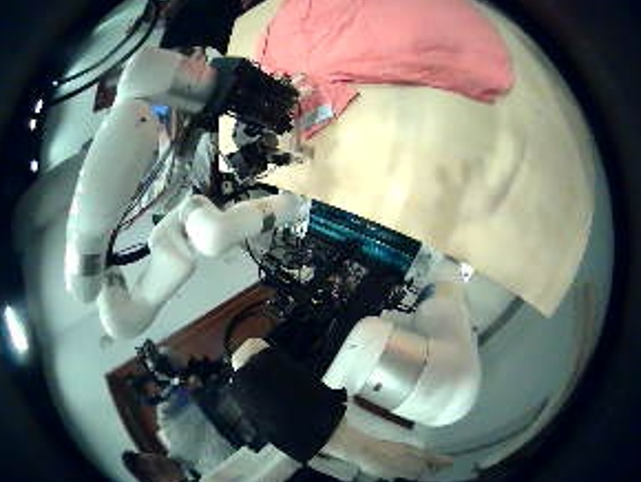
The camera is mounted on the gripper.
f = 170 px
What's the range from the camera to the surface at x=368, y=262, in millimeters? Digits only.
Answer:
464
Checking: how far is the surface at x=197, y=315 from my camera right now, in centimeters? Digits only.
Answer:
117.6
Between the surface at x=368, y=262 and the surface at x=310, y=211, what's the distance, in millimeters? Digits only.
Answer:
227
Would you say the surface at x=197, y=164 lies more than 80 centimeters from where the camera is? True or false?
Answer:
true
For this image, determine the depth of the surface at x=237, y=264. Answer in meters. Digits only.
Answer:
1.875
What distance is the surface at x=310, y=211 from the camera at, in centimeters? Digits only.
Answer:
50.7
